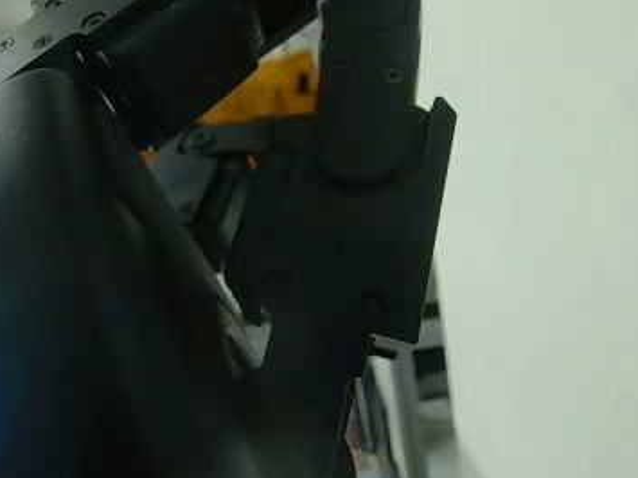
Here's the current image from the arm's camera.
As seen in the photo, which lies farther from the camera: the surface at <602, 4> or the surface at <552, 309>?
surface at <552, 309>
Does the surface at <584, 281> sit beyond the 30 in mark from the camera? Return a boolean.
false
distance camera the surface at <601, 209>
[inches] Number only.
13.1
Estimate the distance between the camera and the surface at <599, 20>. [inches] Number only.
11.4
